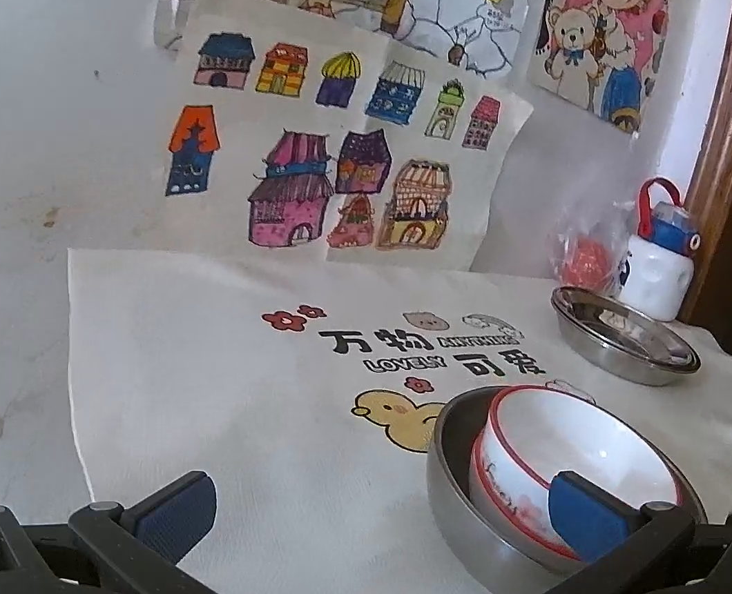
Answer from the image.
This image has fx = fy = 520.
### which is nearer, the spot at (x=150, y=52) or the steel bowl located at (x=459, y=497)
The steel bowl located at (x=459, y=497).

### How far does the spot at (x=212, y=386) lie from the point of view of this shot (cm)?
27.2 cm.

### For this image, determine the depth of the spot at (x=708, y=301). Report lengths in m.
0.693 m.

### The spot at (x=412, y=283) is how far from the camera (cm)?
51.8 cm.

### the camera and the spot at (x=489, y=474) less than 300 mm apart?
Yes.

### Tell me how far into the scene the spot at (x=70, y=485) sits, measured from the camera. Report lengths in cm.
47.0 cm.

